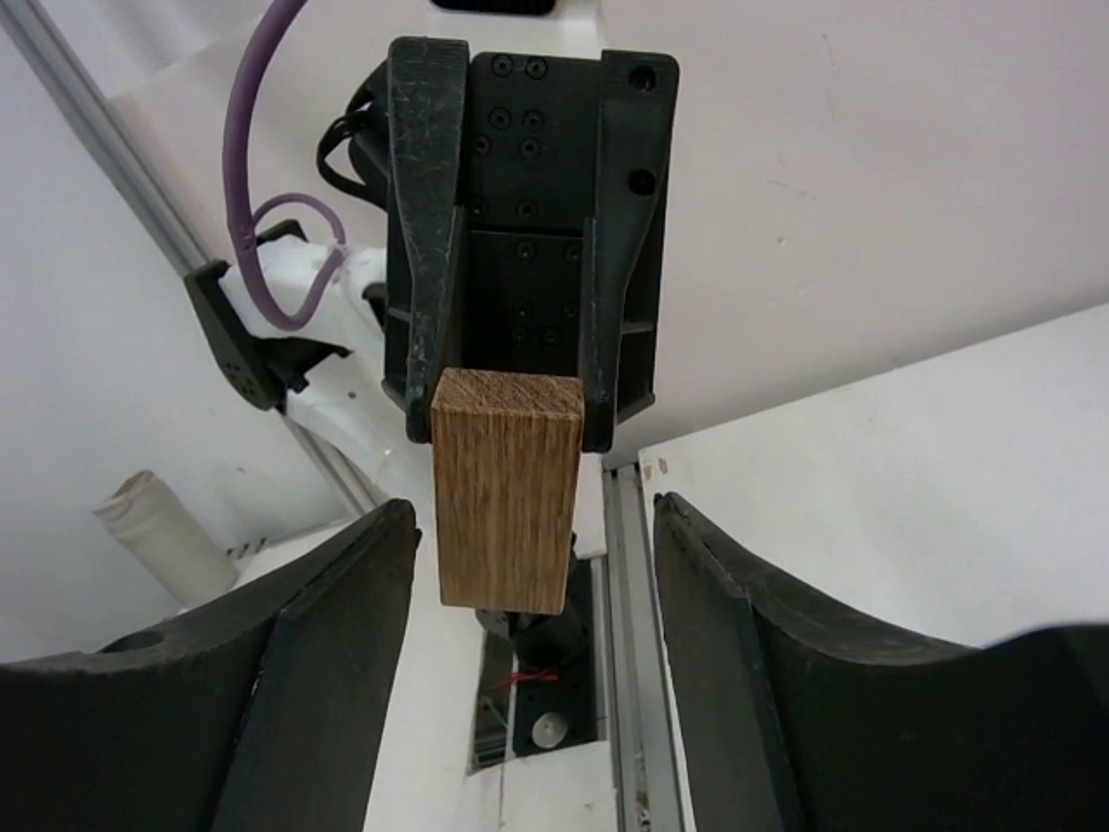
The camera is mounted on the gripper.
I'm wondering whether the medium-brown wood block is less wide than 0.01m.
no
